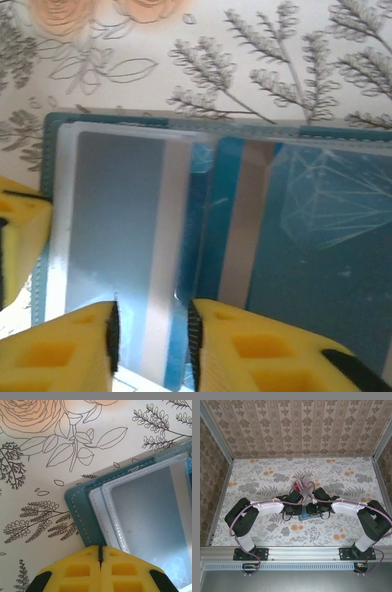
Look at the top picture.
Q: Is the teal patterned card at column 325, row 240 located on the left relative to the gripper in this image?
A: No.
